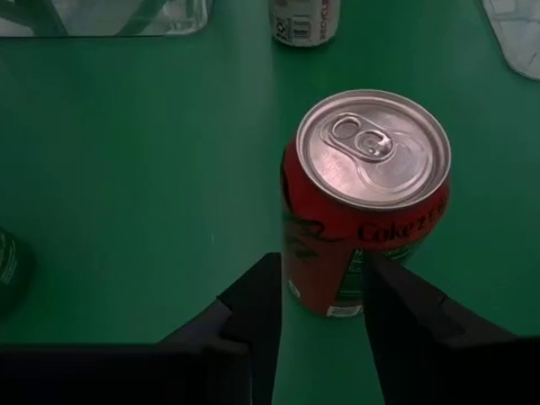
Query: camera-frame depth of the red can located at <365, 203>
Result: About 119 millimetres from the camera.
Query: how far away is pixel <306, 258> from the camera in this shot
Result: Roughly 156 millimetres from the viewpoint.
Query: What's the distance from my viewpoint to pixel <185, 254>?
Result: 245 millimetres or so.
